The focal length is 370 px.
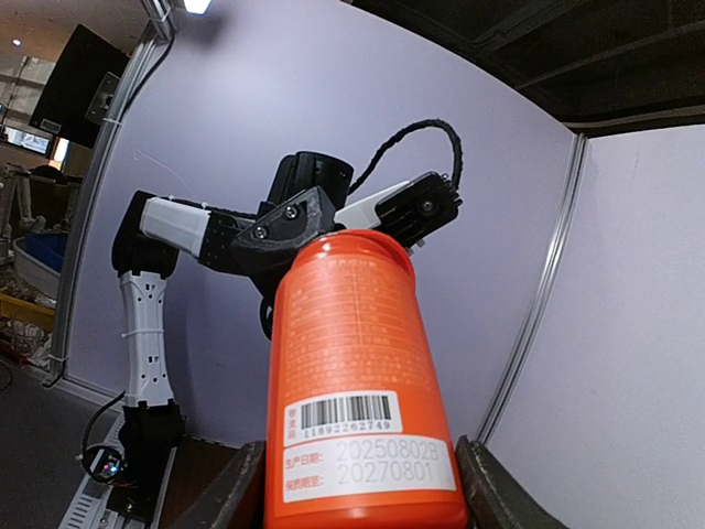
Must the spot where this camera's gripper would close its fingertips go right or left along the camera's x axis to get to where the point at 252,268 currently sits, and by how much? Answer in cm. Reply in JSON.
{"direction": "left", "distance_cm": 5.9}

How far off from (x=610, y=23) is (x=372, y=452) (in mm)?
3323

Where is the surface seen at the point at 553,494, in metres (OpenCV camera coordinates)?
(0.419, 0.498, 0.617)

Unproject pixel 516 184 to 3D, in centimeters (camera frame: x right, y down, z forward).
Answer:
(37.7, -18.4, 82.6)

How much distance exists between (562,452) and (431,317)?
0.43 metres

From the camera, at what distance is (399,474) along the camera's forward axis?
2.71 inches

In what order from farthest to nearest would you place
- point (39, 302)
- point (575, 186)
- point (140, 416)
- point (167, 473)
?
point (575, 186) → point (39, 302) → point (167, 473) → point (140, 416)

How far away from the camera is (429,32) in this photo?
298.5 cm

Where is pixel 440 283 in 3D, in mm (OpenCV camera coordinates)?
(178, 48, 797)

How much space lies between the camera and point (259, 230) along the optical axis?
20.7cm

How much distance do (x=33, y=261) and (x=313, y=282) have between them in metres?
0.95

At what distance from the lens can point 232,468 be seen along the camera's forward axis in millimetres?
76

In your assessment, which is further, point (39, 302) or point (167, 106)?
point (39, 302)

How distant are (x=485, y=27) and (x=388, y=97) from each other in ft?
9.29

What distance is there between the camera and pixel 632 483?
0.47 meters

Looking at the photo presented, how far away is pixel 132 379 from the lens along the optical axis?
0.44 m

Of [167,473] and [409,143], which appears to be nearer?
[167,473]

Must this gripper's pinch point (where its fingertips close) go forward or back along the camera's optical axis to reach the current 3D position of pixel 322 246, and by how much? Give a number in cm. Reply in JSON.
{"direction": "forward", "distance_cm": 3.4}

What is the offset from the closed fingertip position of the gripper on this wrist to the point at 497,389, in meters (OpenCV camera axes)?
(0.360, 0.277, 0.794)

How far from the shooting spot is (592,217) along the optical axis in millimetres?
801

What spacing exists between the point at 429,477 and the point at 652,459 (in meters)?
0.71

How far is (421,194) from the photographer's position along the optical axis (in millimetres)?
238

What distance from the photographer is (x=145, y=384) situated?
1.435ft

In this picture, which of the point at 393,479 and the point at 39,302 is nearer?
the point at 393,479

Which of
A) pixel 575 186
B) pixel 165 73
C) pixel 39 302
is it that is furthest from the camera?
pixel 575 186

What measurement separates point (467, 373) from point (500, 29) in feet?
9.89

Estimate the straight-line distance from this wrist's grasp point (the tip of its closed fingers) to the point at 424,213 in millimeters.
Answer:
177
